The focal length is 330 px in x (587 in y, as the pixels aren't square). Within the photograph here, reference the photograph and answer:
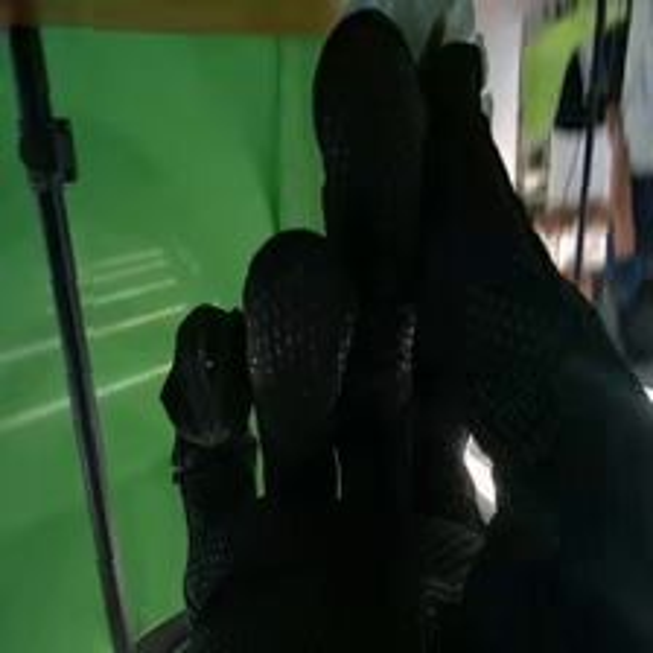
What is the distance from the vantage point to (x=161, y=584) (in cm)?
117.6

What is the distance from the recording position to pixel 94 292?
3.161 ft

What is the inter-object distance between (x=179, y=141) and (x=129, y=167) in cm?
14.7

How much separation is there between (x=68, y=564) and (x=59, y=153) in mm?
1088

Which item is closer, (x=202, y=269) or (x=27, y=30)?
(x=27, y=30)

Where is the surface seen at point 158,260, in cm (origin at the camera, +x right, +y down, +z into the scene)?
(-53.9, -11.2, 103.3)

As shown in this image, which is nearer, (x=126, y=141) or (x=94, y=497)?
(x=94, y=497)

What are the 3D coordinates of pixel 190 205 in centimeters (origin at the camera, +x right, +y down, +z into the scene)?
(-44.8, -21.6, 106.0)

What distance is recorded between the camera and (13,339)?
2.988ft

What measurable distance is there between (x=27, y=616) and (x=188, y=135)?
0.961 meters

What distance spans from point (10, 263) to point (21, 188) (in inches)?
4.77

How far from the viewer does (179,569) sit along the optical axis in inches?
47.12

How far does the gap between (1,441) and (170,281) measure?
1.668 feet

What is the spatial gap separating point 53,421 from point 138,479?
0.830 ft

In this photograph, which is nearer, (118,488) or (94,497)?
(94,497)

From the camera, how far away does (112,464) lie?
3.417 feet

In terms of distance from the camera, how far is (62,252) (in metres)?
0.296

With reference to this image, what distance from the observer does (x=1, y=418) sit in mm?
919

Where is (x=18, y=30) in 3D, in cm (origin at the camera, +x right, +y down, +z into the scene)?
(-24.9, -13.2, 26.3)

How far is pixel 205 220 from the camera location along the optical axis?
3.568ft

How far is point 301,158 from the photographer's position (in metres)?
1.249
